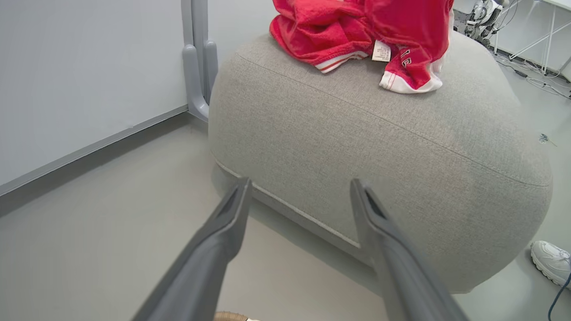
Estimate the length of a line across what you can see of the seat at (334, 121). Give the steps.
Physical span ≈ 51.1 cm
Edges: (215, 80), (551, 195)
Span in the image = √((551 - 215)² + (195 - 80)²) = 355 px
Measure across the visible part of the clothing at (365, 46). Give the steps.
Physical span ≈ 23.7 cm
Edges: (279, 46), (448, 46)
Span in the image = 448 - 279 = 169 px
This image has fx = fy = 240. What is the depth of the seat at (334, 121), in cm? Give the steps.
Depth = focal length × physical span / span in the image = 240 × 51.1 / 355 = 34.5 cm
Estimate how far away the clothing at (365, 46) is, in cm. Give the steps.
Depth = focal length × physical span / span in the image = 240 × 23.7 / 169 = 33.7 cm
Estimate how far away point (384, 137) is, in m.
0.32
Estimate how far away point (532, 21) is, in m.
2.68
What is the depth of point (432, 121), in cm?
31.9
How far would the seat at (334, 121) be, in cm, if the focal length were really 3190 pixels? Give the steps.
Depth = focal length × physical span / span in the image = 3190 × 51.1 / 355 = 459.2 cm
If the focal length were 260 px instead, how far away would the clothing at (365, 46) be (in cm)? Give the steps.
Depth = focal length × physical span / span in the image = 260 × 23.7 / 169 = 36.5 cm
